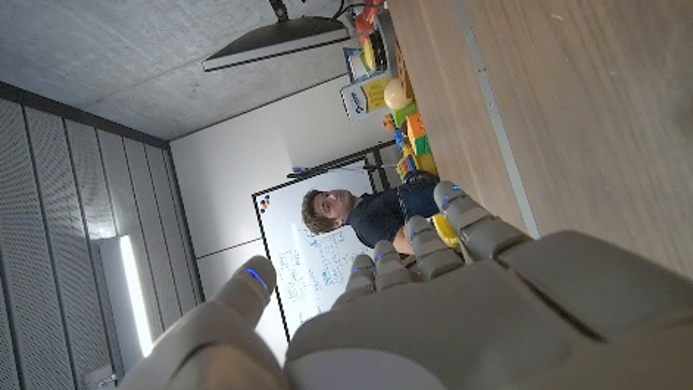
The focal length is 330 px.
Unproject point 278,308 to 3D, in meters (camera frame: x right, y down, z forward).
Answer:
(-0.464, 0.703, 2.152)

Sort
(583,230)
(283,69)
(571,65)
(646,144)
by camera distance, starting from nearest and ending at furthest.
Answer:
1. (646,144)
2. (571,65)
3. (583,230)
4. (283,69)

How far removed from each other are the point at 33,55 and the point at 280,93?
1.306 metres

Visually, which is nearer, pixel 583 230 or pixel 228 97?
pixel 583 230

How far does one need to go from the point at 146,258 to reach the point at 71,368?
2.150ft

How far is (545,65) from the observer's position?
19.1 cm

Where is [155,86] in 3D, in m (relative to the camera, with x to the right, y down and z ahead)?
(-1.042, -0.541, 1.708)

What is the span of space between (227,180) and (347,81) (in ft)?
3.545

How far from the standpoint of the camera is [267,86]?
2116 millimetres

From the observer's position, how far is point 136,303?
153.3cm

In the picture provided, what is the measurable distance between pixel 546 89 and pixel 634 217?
77 millimetres

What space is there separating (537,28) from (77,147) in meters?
2.071

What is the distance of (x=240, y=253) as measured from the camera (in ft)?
7.384

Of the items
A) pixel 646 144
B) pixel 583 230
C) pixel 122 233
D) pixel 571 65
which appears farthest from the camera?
pixel 122 233

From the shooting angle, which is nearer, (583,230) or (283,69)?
(583,230)

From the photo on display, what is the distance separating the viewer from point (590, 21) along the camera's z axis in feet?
0.497

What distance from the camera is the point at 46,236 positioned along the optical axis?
1.329m

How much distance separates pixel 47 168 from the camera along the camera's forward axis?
142.2cm

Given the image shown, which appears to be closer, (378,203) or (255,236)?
(378,203)

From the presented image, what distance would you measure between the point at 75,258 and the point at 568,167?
188.1 cm

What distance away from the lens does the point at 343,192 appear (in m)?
1.588

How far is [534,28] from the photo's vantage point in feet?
0.626

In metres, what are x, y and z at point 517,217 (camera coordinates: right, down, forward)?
(0.142, 0.017, 0.284)
